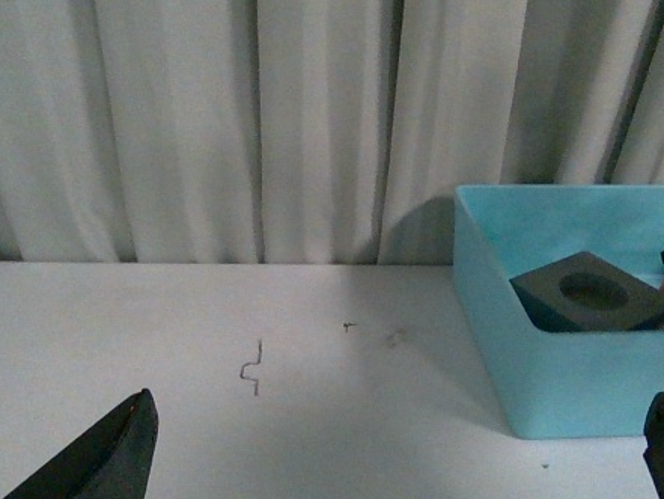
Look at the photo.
Prompt: How far does the blue box at (563, 383) sit to either side of the jaws? (Unit: millimetres) No need to be exact.
Response: right 145 millimetres

Prompt: How much farther forward along the gripper's pointing direction is the blue box at (563, 383) than the fingertips? (Unit: millimetres) No need to be exact.
Response: 231 millimetres

